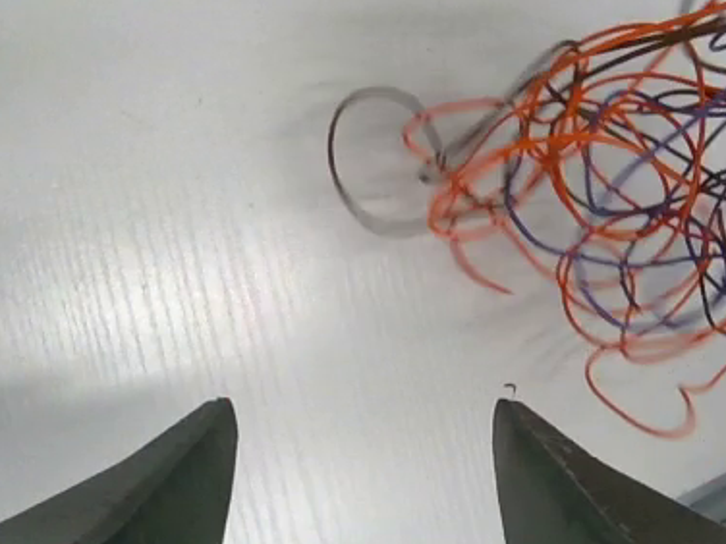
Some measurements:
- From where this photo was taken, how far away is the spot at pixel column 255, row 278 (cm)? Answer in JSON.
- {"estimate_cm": 26.6}
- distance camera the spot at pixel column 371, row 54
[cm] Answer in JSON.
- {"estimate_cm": 29.5}
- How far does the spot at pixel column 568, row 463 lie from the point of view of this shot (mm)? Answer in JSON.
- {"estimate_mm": 104}
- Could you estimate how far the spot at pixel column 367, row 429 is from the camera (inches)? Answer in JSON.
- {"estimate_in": 11.1}
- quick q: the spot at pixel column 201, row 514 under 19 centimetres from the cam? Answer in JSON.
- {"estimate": true}
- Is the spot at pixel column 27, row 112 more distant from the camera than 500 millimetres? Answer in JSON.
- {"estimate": false}
